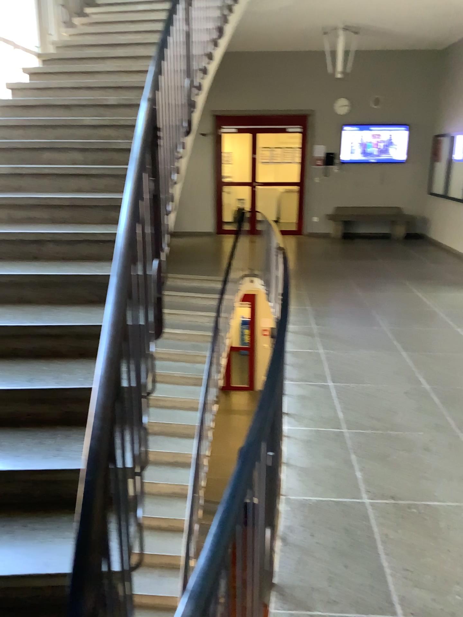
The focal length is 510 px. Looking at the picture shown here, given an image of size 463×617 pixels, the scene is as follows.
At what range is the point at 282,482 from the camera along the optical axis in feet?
8.57

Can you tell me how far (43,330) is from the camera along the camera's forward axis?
2.29 metres

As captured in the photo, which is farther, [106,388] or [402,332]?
[402,332]

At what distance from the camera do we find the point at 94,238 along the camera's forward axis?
273 centimetres

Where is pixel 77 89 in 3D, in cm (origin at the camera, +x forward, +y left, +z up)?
(414, 124, 172)

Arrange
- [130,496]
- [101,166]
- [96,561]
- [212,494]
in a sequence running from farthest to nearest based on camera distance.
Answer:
1. [101,166]
2. [130,496]
3. [212,494]
4. [96,561]

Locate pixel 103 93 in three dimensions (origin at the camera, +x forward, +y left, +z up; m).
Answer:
(4.10, 1.01, 1.66)

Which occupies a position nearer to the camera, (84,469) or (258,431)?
(84,469)

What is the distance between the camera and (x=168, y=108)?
113 inches

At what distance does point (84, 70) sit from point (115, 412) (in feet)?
12.6

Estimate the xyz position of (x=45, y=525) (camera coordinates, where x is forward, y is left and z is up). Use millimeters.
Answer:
(1708, 615, -746)

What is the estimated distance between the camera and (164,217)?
9.36ft

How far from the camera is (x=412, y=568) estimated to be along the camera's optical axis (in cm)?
209

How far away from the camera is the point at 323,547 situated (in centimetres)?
219

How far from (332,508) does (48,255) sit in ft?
6.27

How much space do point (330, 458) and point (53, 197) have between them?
7.27ft

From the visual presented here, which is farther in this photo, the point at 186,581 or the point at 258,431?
the point at 258,431

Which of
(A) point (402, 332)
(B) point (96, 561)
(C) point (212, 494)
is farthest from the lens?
(A) point (402, 332)

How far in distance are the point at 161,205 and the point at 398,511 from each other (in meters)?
1.97

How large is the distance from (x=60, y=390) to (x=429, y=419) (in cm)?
233

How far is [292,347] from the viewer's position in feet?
14.8

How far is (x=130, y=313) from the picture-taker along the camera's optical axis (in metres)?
1.54

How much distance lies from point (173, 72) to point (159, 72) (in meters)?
0.10
